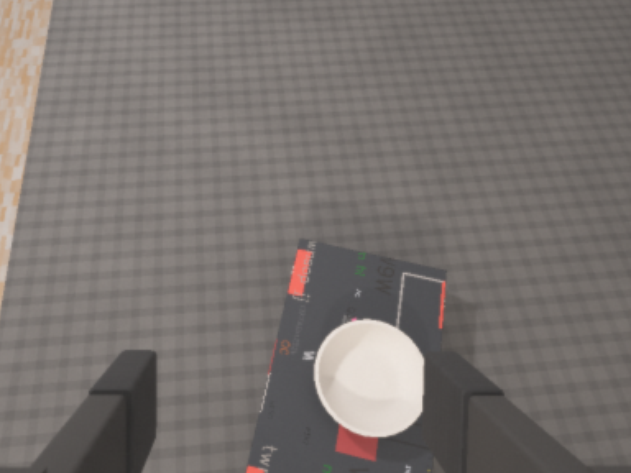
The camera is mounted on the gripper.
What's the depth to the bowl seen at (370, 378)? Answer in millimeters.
425 mm
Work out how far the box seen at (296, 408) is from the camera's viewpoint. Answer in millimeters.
412 mm
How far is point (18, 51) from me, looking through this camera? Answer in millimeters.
1525 mm
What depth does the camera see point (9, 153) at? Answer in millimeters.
1358 mm
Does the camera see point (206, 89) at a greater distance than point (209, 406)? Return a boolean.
true
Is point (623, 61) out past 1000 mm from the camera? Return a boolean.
false
